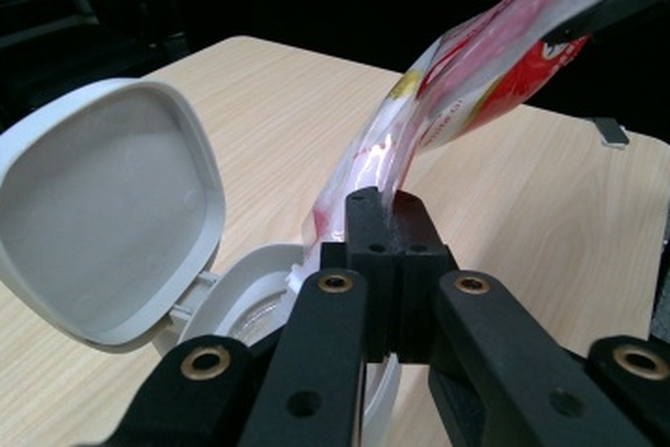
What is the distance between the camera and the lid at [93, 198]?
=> Depth: 11.9 centimeters.
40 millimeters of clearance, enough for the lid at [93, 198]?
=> Nope.
